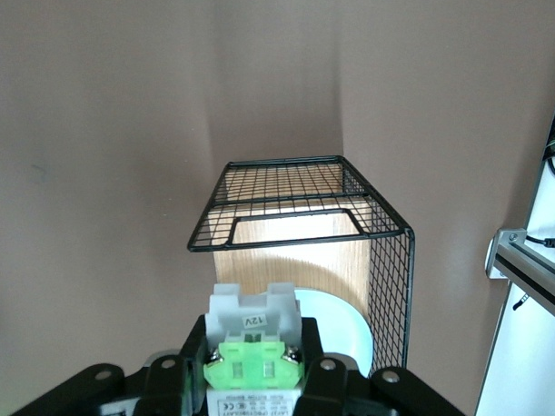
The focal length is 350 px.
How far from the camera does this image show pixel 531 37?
0.432 m

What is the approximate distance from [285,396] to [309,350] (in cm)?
2.4

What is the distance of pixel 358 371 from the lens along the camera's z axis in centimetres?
12.1

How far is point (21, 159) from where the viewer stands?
1.532 feet

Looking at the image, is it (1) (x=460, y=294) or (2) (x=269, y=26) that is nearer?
(2) (x=269, y=26)

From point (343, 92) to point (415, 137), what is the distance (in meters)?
0.115

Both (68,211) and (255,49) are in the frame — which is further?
(68,211)

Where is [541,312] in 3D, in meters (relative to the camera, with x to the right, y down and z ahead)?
(0.436, 0.173, 0.570)

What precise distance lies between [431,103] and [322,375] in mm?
434

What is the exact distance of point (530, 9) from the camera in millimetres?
421

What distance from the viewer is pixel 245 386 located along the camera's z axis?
0.445ft

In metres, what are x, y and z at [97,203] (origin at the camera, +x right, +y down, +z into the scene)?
(-0.251, -0.006, 0.490)

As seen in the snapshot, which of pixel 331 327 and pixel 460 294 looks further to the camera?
pixel 460 294

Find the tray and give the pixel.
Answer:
[285,252]

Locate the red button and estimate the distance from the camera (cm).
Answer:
[254, 357], 13.4 cm

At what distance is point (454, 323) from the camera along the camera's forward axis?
0.572 metres

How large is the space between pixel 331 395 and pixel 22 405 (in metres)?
0.756

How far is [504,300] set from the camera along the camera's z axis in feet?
1.833

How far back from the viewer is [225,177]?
1.440ft
